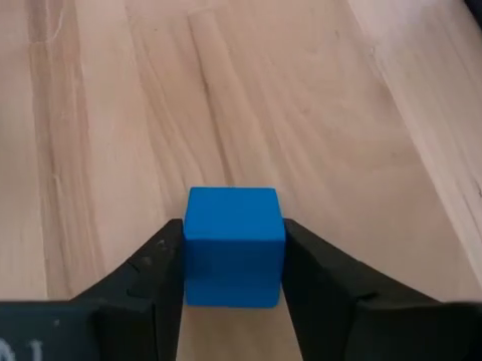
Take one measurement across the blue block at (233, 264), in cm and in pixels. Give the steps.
Real size ≈ 3.9 cm
Edge pixels: (232, 307), (236, 187)
Size in pixels = √((236 - 232)² + (307 - 187)²) = 120 px
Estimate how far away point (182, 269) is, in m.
0.090
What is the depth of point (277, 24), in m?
0.138
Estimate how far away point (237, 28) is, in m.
0.139
